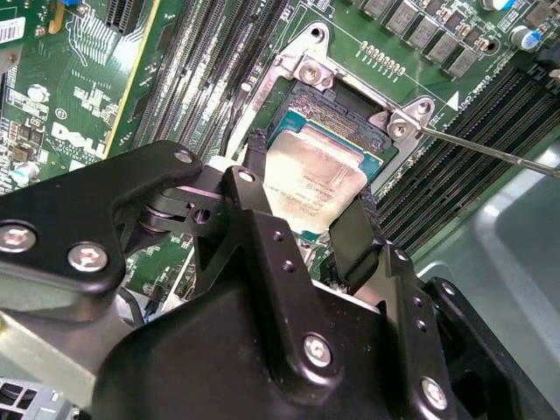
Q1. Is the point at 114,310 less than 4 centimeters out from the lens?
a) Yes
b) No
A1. b

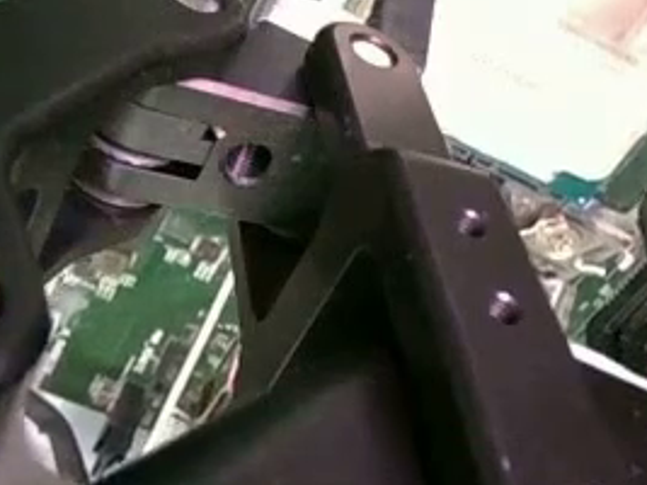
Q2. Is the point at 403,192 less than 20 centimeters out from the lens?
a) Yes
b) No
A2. a

